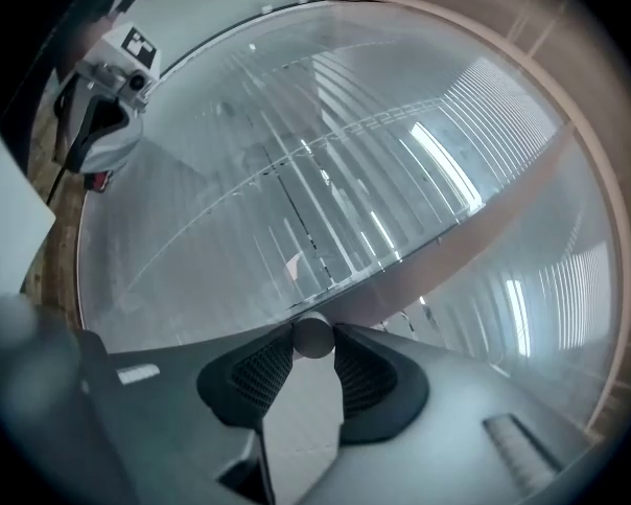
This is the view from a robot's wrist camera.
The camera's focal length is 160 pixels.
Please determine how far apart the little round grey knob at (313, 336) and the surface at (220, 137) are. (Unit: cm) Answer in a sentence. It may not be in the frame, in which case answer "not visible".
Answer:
The direct distance between the little round grey knob at (313, 336) and the surface at (220, 137) works out to 34.3 cm.
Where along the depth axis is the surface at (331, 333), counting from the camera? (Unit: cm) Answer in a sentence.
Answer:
The z-distance from the camera to the surface at (331, 333) is 10.0 cm.
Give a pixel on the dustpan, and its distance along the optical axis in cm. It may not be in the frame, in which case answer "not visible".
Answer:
not visible
